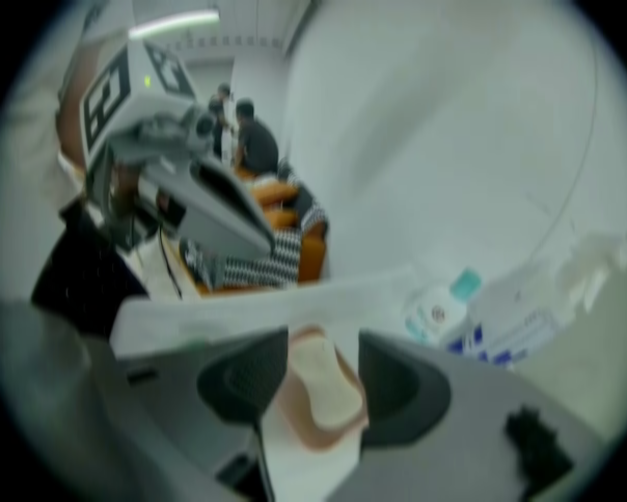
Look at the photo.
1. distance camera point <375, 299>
about 23.0 cm
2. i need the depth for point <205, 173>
about 10.5 cm
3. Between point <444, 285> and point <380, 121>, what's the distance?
about 46.4 cm
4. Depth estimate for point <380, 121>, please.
about 35.1 cm
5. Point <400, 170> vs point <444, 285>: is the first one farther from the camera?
yes
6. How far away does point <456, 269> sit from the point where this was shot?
about 21.2 cm
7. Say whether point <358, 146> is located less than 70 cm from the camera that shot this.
yes
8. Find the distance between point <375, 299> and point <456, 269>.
about 16.0 cm
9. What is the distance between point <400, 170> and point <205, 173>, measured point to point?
about 38.7 cm
